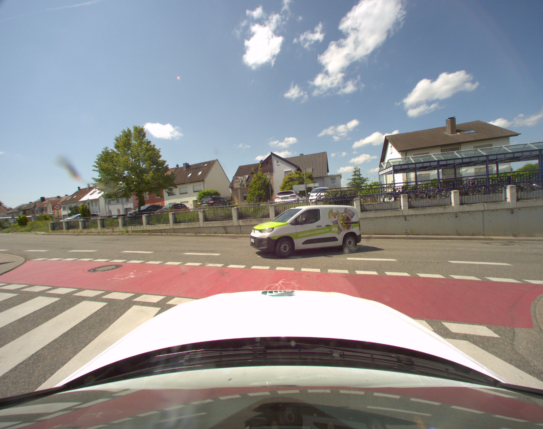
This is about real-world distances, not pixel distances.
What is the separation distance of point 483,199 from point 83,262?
18354 mm

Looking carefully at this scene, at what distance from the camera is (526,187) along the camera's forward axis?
12841mm

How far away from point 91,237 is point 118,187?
4476 mm

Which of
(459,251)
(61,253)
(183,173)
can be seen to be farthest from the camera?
(183,173)

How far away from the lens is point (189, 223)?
1442 centimetres

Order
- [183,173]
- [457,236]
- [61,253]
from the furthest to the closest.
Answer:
[183,173] > [457,236] > [61,253]

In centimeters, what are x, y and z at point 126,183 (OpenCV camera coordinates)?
(-1382, -271, 1890)

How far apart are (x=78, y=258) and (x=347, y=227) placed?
10040 mm

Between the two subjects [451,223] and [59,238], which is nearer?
[451,223]

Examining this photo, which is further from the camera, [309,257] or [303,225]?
[303,225]

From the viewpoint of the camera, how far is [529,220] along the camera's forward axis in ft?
34.8

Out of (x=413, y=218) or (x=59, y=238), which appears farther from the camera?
(x=59, y=238)

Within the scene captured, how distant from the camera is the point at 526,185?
12923 millimetres

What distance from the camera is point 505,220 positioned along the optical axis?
10.8 meters

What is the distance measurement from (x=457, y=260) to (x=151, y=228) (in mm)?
17490

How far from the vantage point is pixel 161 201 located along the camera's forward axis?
146 feet

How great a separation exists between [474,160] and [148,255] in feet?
62.5

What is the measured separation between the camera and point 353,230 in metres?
8.01

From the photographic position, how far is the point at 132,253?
7.94 meters

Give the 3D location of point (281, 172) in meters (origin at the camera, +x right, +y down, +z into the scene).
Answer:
(0.93, -6.60, 33.40)

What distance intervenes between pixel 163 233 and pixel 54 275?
404 inches

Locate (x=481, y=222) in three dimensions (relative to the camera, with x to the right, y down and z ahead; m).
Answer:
(11.15, 0.52, 10.97)

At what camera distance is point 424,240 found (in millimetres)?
10545
